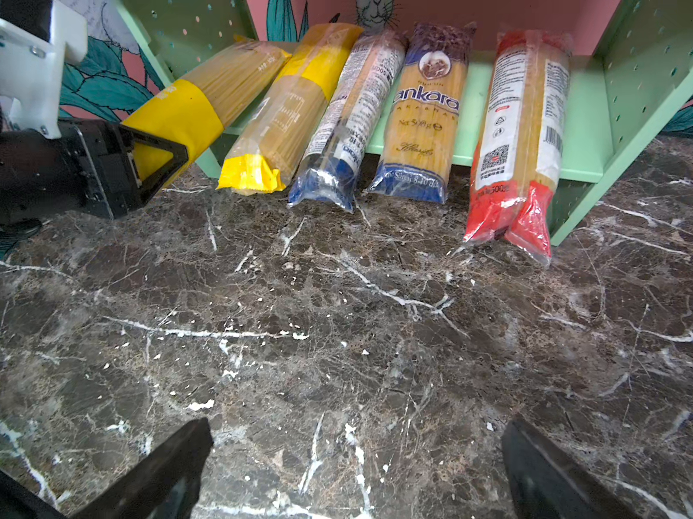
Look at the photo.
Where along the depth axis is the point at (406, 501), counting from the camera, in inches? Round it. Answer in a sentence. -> The distance between the lens and the point at (406, 501) is 11 inches.
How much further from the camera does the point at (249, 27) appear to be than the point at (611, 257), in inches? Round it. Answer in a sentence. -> The depth of the point at (249, 27) minus the depth of the point at (611, 257) comes out to 4 inches.
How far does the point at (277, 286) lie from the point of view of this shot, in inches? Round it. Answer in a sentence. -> Seen from the camera, the point at (277, 286) lies at a depth of 16 inches.
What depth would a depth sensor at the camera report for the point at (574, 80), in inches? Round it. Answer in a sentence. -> From the lens, the point at (574, 80) is about 14 inches away.
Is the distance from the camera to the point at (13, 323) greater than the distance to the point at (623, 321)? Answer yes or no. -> yes
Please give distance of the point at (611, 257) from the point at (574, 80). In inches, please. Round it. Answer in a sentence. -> Measured in 3D, the distance from the point at (611, 257) to the point at (574, 80) is 8 inches.
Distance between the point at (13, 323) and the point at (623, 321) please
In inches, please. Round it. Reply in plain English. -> Straight-line distance, the point at (13, 323) to the point at (623, 321): 32 inches.
